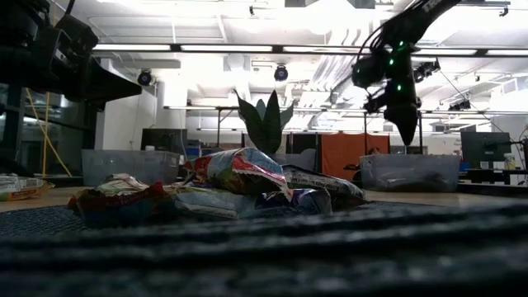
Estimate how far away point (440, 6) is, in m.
0.532
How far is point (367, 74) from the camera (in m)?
0.642
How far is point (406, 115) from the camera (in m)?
0.545
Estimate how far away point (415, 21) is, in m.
0.560
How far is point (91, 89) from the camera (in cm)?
37.6
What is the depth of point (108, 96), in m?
0.394
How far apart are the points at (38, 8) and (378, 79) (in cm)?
65.4
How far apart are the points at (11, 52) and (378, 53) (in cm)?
65.9
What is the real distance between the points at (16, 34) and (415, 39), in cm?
72.0
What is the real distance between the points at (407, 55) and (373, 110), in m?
0.136
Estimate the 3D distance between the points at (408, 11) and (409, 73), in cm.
12.7
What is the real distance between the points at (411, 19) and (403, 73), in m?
0.111
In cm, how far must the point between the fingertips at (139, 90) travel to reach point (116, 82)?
3.2
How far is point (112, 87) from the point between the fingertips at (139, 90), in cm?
3.7
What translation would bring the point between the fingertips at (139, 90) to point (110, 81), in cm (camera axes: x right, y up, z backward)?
-3.2, 0.9, 2.1
